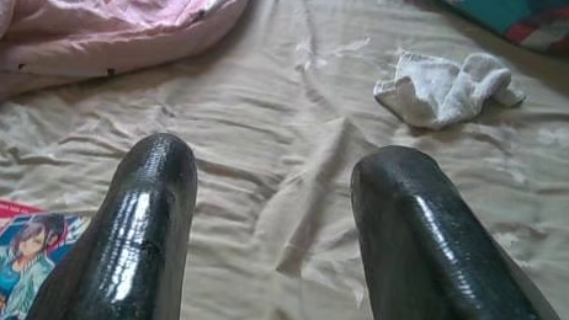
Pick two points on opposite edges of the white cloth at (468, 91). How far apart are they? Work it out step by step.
Real span: about 20.2 cm
Endpoints: (375, 91), (521, 91)
Span in the image = 521 - 375 = 146 px
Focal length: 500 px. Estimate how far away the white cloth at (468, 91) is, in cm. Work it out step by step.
Depth = focal length * real span / span in the image = 500 * 20.2 / 146 = 69.2 cm
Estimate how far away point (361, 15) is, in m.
0.851
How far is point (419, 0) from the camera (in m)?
0.877
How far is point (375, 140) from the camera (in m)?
0.628
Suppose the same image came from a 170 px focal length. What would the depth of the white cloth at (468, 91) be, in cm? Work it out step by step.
Depth = focal length * real span / span in the image = 170 * 20.2 / 146 = 23.5 cm
